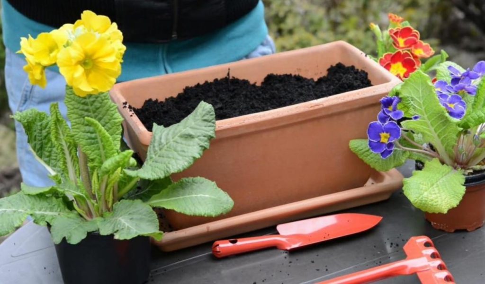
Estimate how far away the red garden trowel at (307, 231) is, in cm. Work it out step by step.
Edges: (212, 252), (381, 218)
Real span ~ 22.9 cm
Span in pixels = sqrt((381 - 212)**2 + (252 - 218)**2) = 172 px
Focal length ~ 1370 px
Distance from the camera = focal length * real span / span in pixels = 1370 * 22.9 / 172 = 182.4 cm
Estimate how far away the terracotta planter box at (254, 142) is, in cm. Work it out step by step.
Edges: (128, 144), (399, 81)
Real span ~ 37.5 cm
Span in pixels = sqrt((399 - 128)**2 + (144 - 81)**2) = 278 px
Distance from the camera = focal length * real span / span in pixels = 1370 * 37.5 / 278 = 184.8 cm
